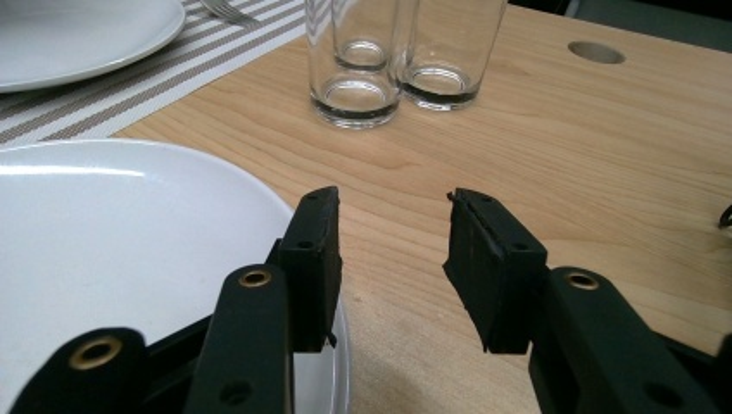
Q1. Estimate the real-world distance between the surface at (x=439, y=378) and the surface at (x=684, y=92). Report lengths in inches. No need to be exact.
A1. 13 inches

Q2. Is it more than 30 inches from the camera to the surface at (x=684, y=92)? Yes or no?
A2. no

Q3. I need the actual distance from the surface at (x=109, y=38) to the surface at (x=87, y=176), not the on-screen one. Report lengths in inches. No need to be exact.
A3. 7 inches

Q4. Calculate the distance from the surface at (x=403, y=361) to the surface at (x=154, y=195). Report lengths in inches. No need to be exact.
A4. 5 inches

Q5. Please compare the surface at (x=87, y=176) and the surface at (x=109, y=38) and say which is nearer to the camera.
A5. the surface at (x=87, y=176)

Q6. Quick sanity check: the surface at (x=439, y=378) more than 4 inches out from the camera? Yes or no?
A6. yes

